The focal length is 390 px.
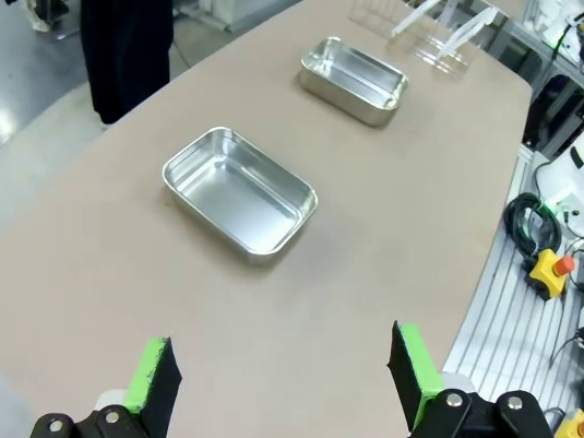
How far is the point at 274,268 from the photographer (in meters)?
0.502

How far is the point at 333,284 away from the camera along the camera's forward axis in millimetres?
506

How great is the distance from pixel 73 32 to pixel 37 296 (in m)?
2.111

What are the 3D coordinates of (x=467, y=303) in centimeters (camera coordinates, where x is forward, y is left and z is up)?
(52.9, -25.8, -12.0)

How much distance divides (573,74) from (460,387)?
1.910 metres

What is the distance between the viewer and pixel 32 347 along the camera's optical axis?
0.385 meters

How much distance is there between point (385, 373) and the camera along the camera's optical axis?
0.456m

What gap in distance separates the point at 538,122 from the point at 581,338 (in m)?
1.725

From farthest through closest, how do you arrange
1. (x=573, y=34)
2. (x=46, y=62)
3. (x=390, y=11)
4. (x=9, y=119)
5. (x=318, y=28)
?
(x=46, y=62) → (x=9, y=119) → (x=573, y=34) → (x=390, y=11) → (x=318, y=28)

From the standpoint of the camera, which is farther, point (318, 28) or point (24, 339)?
point (318, 28)

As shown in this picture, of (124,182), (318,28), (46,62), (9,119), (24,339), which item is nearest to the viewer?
(24,339)

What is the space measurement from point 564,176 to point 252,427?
861 mm

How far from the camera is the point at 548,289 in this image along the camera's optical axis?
0.695 m

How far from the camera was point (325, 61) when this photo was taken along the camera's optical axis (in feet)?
2.331

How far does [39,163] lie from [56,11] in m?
0.972

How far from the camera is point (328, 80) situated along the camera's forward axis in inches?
25.60

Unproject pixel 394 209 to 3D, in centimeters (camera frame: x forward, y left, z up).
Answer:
(58.8, -15.7, 1.6)

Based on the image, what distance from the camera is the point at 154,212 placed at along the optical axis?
509 millimetres

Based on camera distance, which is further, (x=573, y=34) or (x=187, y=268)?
(x=573, y=34)

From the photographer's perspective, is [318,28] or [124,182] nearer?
[124,182]

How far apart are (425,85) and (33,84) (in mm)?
1864

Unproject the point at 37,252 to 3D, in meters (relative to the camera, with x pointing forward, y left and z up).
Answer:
(0.445, 0.336, -0.041)

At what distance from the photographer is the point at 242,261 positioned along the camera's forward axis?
498 mm
